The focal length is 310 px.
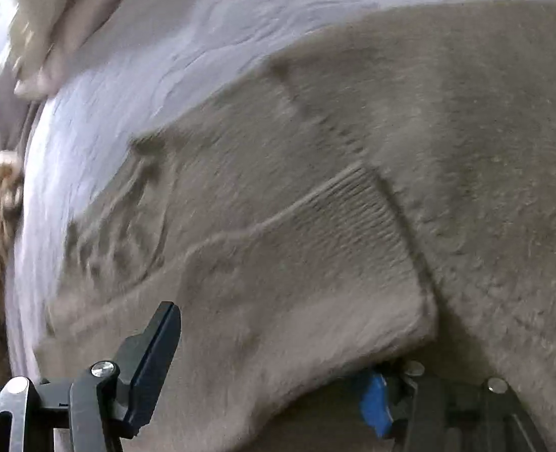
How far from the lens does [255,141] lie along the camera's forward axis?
0.456ft

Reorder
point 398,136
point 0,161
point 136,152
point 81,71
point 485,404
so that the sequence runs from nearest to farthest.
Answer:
point 485,404, point 398,136, point 136,152, point 81,71, point 0,161

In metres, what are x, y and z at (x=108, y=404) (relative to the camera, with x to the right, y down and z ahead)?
(-0.045, 0.049, 0.064)

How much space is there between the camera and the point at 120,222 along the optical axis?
193 millimetres

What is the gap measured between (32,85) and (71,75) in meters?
0.195

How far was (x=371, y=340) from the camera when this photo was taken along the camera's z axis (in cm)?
8.6

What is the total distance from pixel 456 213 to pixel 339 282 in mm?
47

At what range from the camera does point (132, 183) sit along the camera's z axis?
19.0 cm

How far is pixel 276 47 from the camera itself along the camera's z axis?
0.465 feet

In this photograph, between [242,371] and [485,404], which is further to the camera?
[242,371]

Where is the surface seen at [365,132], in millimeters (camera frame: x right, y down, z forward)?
(33, -35, 110)

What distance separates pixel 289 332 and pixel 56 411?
84mm

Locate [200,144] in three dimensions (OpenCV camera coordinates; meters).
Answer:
(-0.041, -0.044, 0.158)

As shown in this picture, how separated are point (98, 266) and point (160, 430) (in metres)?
0.128

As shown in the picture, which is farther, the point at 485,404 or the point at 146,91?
the point at 146,91

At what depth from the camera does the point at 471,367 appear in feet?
0.250

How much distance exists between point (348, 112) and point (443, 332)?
0.088 m

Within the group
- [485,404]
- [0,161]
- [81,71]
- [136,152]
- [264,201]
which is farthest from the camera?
[0,161]

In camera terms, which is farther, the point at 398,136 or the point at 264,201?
the point at 264,201

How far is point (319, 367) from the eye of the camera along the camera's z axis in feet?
0.305

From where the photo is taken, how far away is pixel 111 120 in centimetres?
22.5

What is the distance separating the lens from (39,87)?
412mm

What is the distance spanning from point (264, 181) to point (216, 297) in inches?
2.15
